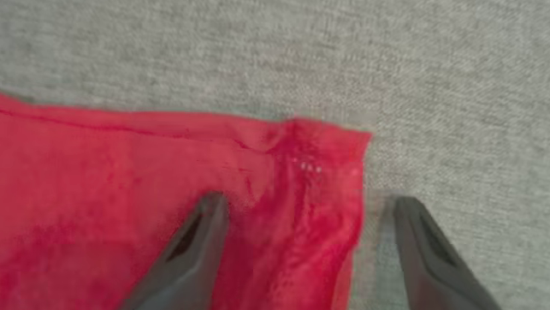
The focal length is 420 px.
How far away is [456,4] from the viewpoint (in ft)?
0.329

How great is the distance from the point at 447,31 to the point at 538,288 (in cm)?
6.8

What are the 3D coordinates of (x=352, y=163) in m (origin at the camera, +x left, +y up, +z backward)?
(-0.018, -0.002, -0.098)

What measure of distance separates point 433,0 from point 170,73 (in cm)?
6.4

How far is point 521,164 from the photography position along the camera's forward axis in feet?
0.333

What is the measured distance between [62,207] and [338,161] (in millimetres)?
62

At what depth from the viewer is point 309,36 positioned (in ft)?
0.320

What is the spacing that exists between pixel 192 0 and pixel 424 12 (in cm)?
5.4

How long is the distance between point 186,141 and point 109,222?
0.081 feet

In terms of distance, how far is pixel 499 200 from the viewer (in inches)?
3.98

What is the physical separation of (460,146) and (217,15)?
0.065 metres

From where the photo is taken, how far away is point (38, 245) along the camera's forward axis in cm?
9.4

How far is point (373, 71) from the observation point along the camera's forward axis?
0.323 ft

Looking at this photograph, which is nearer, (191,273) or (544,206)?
(191,273)

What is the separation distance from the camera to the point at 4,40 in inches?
3.66

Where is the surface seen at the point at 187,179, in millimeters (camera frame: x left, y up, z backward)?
(20, -6, -96)

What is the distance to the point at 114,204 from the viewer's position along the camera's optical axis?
0.312 ft

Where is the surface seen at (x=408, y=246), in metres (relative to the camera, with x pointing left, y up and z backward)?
(-0.028, -0.019, -0.088)

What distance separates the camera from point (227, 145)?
0.097 m

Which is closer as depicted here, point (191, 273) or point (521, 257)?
point (191, 273)
